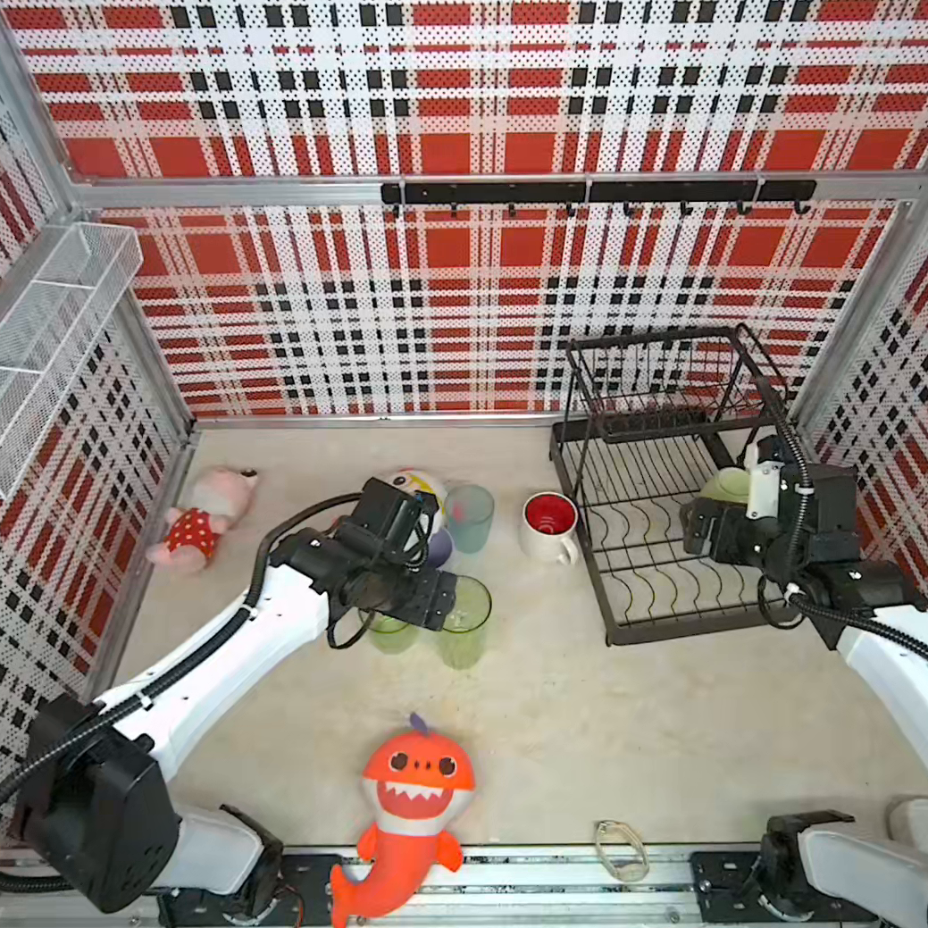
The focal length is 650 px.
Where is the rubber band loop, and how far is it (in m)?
(628, 873), 0.741 m
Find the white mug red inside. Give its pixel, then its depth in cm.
(548, 519), 106.4 cm
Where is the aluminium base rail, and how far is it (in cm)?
(506, 917), 73.6 cm
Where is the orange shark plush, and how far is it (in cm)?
(414, 783), 76.6 cm
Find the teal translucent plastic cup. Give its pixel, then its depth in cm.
(469, 511), 103.4 cm
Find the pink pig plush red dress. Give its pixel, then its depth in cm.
(195, 529), 100.5 cm
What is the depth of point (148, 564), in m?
1.03
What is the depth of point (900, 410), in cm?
100.0
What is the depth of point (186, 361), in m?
1.17
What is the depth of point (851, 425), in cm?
113.9
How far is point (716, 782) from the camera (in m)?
0.82
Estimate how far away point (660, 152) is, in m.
0.89
